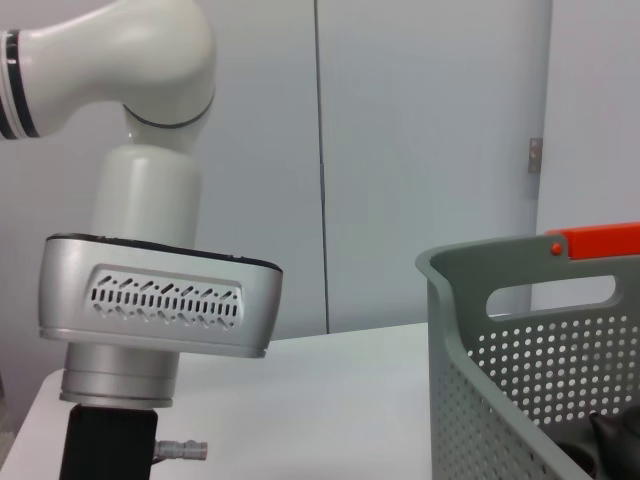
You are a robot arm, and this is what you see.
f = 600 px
From where this photo was taken, how far away is the point at (406, 202)?
(1) 74.5 cm
(2) 43.9 cm
1
What's the camera's distance to the point at (449, 235)?
(1) 35.6 cm
(2) 77.1 cm
2
How far is the point at (272, 177) from where the picture was taken?
(1) 36.3 cm
(2) 70.4 cm
(3) 18.7 cm
(4) 9.6 cm
2
Estimate the distance from the camera to the point at (439, 153).
(1) 73.2 cm
(2) 39.6 cm
(3) 11.6 cm
(4) 21.4 cm
1
Would you say the point at (22, 371) sits under 130 cm away from the camera?
(1) No
(2) Yes
2
